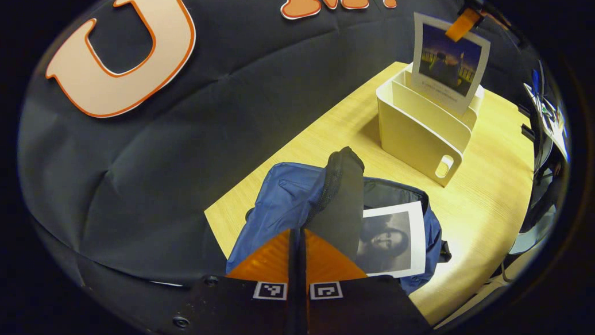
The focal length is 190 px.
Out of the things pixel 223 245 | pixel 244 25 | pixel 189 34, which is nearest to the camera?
pixel 189 34

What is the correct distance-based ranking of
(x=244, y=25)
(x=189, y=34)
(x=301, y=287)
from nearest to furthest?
(x=301, y=287)
(x=189, y=34)
(x=244, y=25)

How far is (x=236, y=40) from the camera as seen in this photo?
24.6 centimetres

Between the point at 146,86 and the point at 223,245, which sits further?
the point at 223,245

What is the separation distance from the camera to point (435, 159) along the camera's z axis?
1.013ft

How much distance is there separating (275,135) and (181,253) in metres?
0.513

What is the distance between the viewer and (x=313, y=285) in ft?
0.221

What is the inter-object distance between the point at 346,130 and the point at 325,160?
139 millimetres

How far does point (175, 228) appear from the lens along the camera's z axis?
0.420 metres

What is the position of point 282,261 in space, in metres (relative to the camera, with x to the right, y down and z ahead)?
(-0.008, 0.062, 0.094)

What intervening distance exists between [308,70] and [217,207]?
1.728ft

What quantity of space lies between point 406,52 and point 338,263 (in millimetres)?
1162

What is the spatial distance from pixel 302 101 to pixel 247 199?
0.359 meters

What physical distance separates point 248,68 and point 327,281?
1.296 feet

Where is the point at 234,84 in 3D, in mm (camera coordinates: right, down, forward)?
(-128, -190, 320)

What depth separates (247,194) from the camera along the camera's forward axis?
52.0 cm

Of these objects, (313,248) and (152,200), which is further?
(152,200)

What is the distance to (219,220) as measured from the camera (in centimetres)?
49.5

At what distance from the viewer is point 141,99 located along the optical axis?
200 millimetres

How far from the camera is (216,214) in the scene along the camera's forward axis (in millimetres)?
512

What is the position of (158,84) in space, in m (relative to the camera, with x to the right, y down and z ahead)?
(-0.226, -0.150, 0.206)

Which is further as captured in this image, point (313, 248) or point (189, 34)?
point (189, 34)

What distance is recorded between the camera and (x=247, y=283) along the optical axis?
0.065 m
